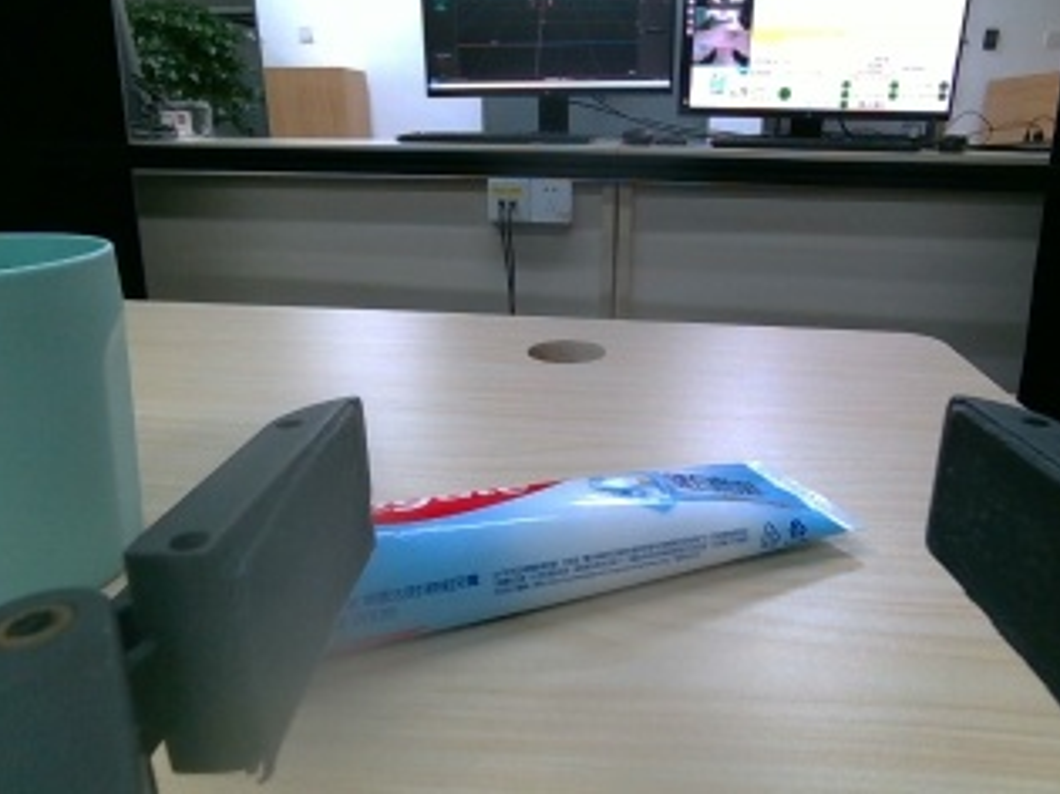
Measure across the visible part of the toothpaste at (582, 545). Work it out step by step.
Physical size ≈ 3.7 cm
Edge pixels: (568, 480), (594, 595)
Size in the image = √((594 - 568)² + (595 - 480)²) = 118 px
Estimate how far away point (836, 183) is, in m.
1.073
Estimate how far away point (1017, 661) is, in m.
0.197
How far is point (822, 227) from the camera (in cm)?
140.0
